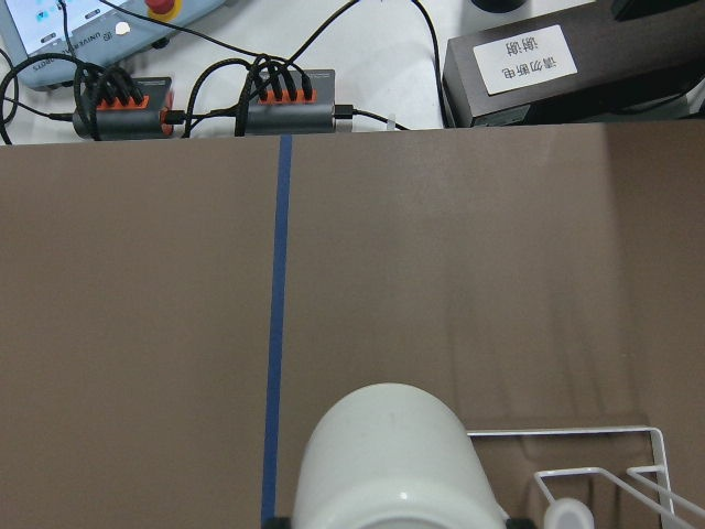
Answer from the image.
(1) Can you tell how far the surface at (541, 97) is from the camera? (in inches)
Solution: About 17.3 in.
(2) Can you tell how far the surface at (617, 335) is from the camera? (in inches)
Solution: About 14.3 in.
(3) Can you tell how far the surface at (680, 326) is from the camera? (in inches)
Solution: About 14.2 in.
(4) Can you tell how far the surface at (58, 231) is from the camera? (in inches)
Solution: About 16.4 in.
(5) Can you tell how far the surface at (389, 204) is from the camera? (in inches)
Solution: About 15.6 in.
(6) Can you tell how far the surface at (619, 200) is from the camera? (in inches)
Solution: About 15.1 in.
